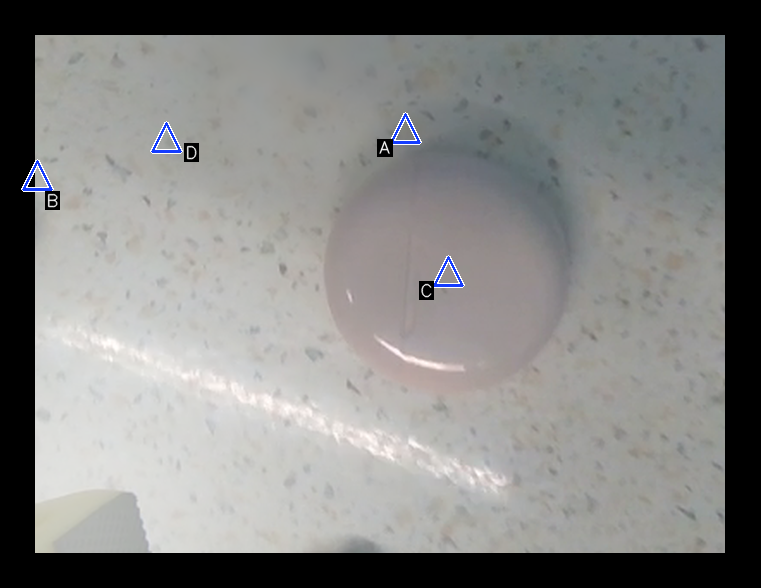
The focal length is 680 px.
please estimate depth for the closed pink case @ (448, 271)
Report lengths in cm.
13.6 cm
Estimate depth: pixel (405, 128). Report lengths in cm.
14.2 cm
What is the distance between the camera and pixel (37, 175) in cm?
15.8 cm
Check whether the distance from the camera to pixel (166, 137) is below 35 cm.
yes
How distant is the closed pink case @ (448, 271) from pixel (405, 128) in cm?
3.2 cm
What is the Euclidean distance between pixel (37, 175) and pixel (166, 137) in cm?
3.2 cm
